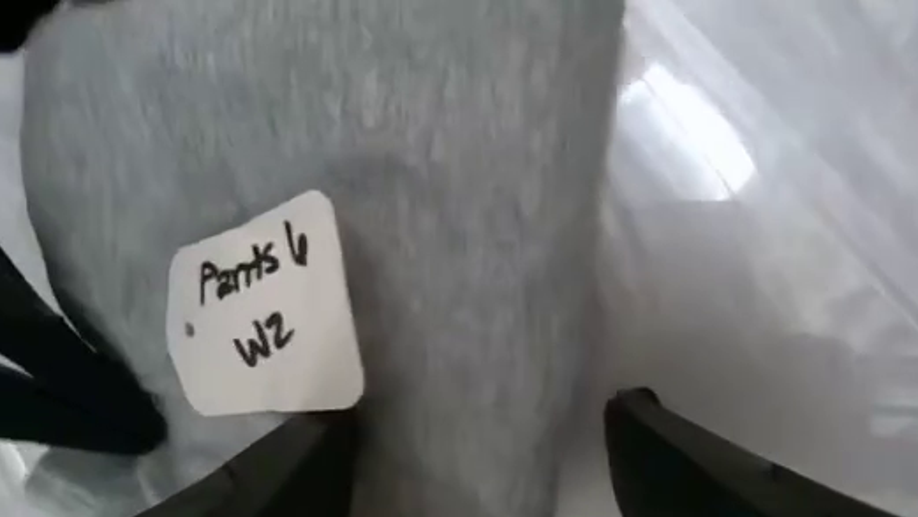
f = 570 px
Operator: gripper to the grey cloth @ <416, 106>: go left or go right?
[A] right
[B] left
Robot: [B] left
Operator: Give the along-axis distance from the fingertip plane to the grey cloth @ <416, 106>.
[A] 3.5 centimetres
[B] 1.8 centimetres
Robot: [B] 1.8 centimetres
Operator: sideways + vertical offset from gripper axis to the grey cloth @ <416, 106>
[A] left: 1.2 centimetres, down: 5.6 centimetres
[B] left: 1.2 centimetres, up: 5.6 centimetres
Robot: [B] left: 1.2 centimetres, up: 5.6 centimetres
